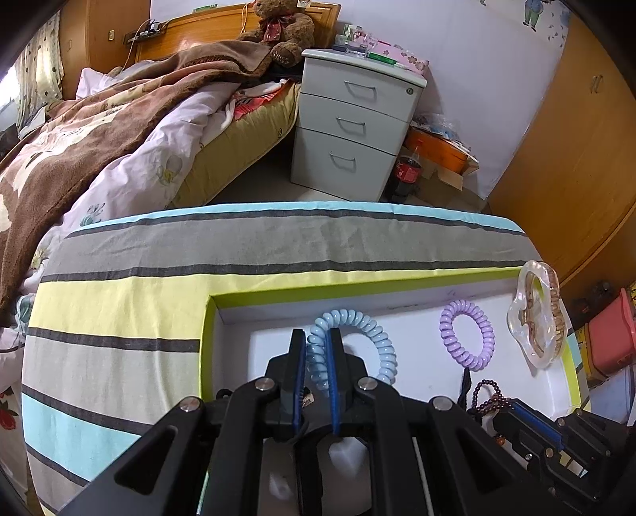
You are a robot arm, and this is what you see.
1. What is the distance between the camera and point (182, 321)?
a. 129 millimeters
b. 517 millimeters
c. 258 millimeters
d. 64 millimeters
a
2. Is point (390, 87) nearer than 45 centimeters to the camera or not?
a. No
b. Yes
a
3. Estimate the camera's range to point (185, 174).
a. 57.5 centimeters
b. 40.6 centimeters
b
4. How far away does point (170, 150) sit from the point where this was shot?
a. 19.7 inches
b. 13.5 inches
b
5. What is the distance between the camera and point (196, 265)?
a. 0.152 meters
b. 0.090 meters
a
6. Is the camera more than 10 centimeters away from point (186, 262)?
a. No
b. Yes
b
